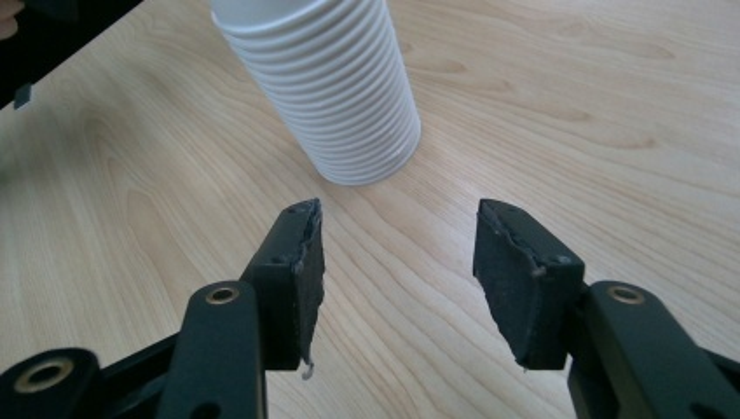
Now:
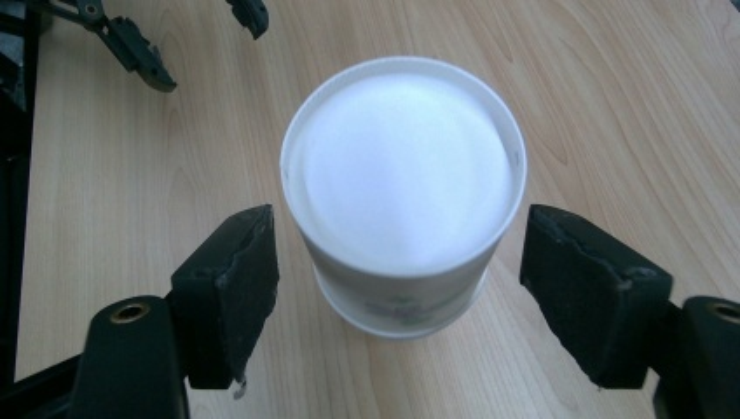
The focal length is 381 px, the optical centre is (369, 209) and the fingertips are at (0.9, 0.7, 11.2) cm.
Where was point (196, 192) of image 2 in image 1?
[152, 198]
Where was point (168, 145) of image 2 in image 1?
[112, 179]
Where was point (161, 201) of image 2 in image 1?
[123, 225]
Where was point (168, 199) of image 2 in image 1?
[128, 218]
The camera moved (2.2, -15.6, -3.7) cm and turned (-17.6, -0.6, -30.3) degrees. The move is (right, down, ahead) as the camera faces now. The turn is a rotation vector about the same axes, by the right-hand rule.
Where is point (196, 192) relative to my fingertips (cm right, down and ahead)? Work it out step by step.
In image 1: (152, 198)
Lens distortion: small
With the camera's turn undone = (152, 198) rotated by (17.6, 0.6, 30.3) degrees = (205, -40)
Parallax in y = -40 - 192 = -232 px
Pixels from centre = -40 - 209 = -249 px
Depth = (focal length × move down - pixels from centre × move ahead) / parallax = (381 × (-15.6) - (-249) × (-3.7)) / (-232) = (-5943.6 - 921.3) / (-232) = -6864.9 / (-232) = 29.6 cm
Right of the camera = (x - centre x) × depth / focal length = (196 - 369) × 29.6 / 381 = -13.4 cm
Down from the camera = (y - centre y) × depth / focal length = (192 - 209) × 29.6 / 381 = -1.3 cm
Offset = (right, down, depth) - fingertips = (-13.4, -1.3, 29.6) - (0.9, 0.7, 11.2) = (-14.3, -2.0, 18.4) cm
Would the fingertips close on that exact spot? no
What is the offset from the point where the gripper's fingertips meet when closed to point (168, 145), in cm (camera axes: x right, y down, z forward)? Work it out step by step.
In image 1: (112, 179)
Lens distortion: small
With the camera's turn undone = (112, 179) rotated by (17.6, 0.6, 30.3) degrees = (173, -86)
Parallax in y = -86 - 145 = -231 px
Pixels from centre = -86 - 209 = -295 px
Depth = (focal length × move down - pixels from centre × move ahead) / parallax = (381 × (-15.6) - (-295) × (-3.7)) / (-231) = (-5943.6 - 1091.5) / (-231) = -7035.1 / (-231) = 30.5 cm
Right of the camera ≈ -16.3 cm
Down from the camera ≈ -5.1 cm
Offset = (right, down, depth) - fingertips = (-16.3, -5.1, 30.5) - (0.9, 0.7, 11.2) = (-17.2, -5.8, 19.3) cm
Would the fingertips close on that exact spot? no
